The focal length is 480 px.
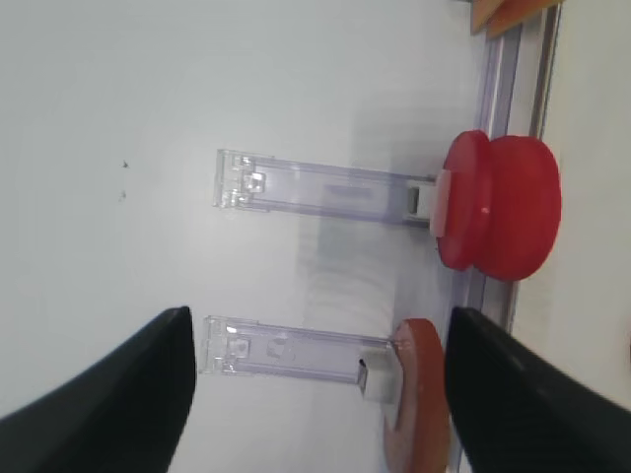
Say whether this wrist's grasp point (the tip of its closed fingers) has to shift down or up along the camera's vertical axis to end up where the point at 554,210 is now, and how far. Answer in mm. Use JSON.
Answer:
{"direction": "up", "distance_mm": 30}

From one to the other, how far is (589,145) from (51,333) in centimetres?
38.4

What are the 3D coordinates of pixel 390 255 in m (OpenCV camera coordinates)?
(0.051, 0.028, 0.329)

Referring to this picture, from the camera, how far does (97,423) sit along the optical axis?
0.071m

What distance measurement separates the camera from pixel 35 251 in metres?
0.331

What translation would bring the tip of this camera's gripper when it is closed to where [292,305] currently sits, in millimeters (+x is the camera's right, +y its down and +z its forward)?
(-18, 35, 212)

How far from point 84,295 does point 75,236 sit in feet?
0.135

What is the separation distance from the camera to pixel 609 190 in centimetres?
32.3

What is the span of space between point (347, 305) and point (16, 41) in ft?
0.919

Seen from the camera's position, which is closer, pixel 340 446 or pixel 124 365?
pixel 124 365

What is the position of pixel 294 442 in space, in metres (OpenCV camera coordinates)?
(-0.016, 0.161, 0.342)

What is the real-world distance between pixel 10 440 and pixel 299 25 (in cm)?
29.5

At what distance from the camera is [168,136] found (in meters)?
0.323

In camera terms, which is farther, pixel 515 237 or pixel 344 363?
pixel 344 363

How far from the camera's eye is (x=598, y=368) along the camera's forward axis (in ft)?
1.099

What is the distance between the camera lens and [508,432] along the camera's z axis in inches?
3.39

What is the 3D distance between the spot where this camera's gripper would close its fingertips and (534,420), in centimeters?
5.6

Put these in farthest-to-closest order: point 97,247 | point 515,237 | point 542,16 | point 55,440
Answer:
point 97,247
point 542,16
point 515,237
point 55,440

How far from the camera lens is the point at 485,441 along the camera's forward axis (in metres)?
0.096

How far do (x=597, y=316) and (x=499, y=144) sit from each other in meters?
0.152

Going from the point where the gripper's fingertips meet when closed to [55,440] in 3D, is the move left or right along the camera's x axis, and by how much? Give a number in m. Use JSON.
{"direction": "left", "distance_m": 0.036}

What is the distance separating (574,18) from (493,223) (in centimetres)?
15.1

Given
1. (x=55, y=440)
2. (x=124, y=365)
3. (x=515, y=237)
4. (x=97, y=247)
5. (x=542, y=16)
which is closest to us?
(x=55, y=440)

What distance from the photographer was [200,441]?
342 millimetres

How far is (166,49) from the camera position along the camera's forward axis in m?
0.318

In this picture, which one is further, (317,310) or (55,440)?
(317,310)

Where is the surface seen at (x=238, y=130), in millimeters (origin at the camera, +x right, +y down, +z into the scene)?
(-52, -56, 322)
